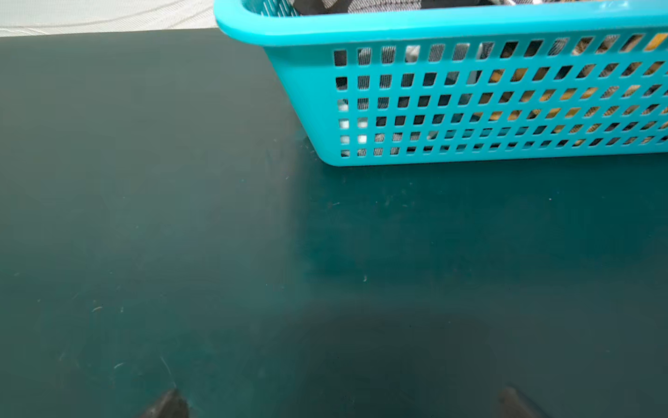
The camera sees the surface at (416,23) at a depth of 0.122 meters.
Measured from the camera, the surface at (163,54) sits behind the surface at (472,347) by 0.185 meters.
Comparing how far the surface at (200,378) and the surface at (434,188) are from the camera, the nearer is the surface at (200,378).
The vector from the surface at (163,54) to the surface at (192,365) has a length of 0.315 meters.
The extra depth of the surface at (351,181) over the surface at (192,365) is 0.072 meters.
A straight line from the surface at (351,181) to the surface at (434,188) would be 0.058 meters long.
